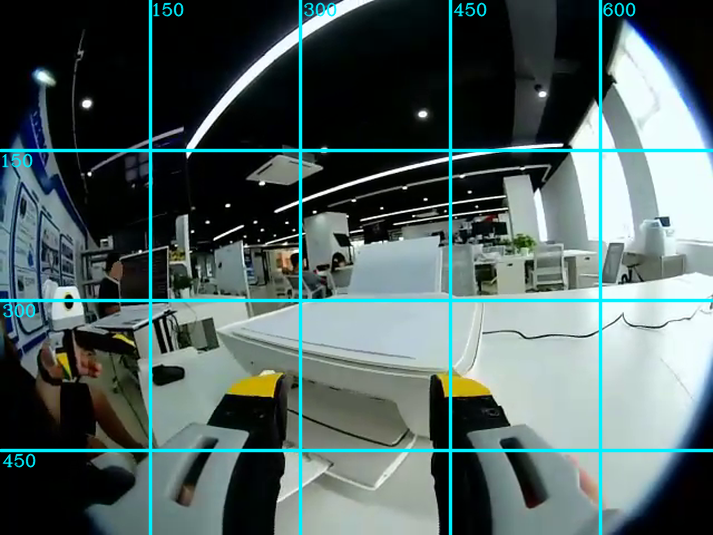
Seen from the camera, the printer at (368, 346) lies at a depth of 0.24 metres.
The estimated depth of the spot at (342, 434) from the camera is 0.26 metres.
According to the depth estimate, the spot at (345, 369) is 0.21 metres from the camera.
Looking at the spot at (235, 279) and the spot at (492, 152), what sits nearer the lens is the spot at (235, 279).
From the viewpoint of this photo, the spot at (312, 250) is 4.76 metres away.
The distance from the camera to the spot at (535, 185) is 4.55 metres.
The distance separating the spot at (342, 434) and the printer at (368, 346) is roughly 0.14 metres.
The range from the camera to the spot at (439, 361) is 0.18 metres.
